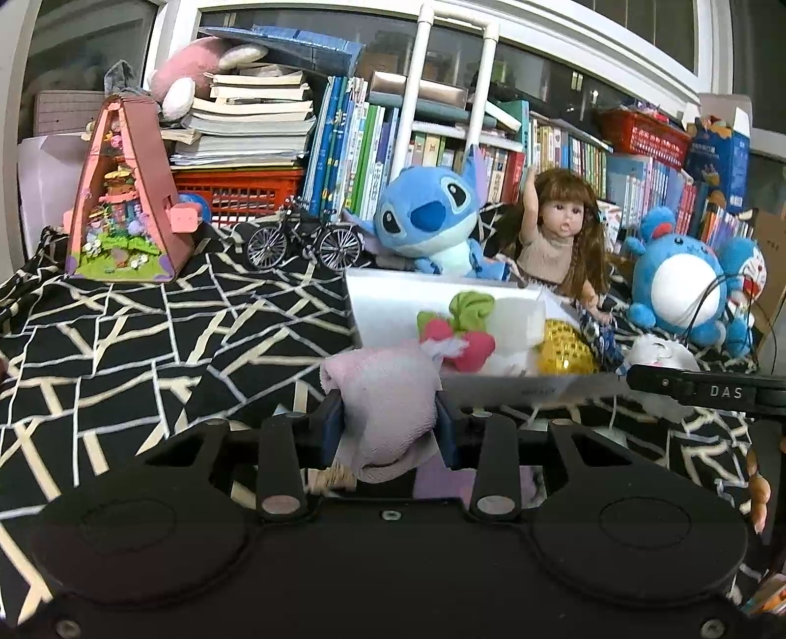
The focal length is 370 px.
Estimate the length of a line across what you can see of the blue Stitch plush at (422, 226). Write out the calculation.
Actual size ≈ 15.5 cm
Edge pixels: (409, 167), (433, 273)
Size in pixels = √((433 - 409)² + (273 - 167)²) = 109 px
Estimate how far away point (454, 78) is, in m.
0.753
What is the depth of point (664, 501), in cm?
4.7
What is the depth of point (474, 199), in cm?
50.1
